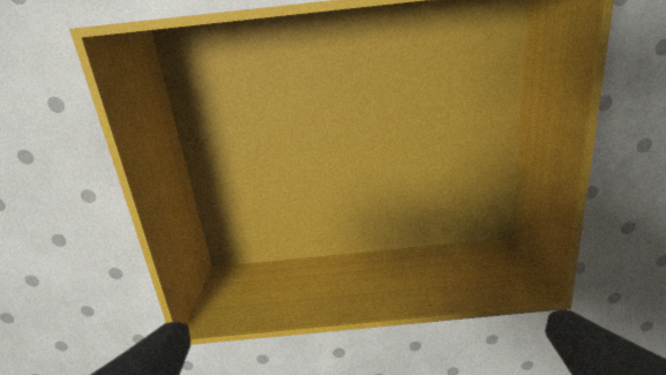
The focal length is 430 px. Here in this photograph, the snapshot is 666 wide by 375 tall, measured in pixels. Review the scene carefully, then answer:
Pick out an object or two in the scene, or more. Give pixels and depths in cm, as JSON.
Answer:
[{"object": "bin", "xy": [357, 155], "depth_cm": 22.0}]

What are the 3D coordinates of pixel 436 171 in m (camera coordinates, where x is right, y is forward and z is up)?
(0.055, 0.223, 0.008)

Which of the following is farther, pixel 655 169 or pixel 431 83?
pixel 655 169

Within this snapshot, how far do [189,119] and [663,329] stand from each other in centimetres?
31.3

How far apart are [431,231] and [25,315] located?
0.25 m

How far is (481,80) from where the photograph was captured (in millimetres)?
205

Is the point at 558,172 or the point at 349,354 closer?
the point at 558,172

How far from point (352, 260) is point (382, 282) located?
27 millimetres

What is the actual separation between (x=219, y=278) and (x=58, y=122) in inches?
4.43

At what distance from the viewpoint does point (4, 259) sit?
0.808 feet

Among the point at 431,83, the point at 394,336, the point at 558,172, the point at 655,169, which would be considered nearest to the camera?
the point at 558,172

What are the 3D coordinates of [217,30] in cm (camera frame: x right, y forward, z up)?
(-5.3, 19.6, 7.1)

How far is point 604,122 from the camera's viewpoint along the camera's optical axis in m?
0.22

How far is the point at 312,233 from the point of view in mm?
237

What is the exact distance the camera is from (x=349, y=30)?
0.644 feet

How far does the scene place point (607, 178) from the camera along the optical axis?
228mm

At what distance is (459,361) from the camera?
0.28 m

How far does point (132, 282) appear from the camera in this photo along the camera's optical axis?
0.25m
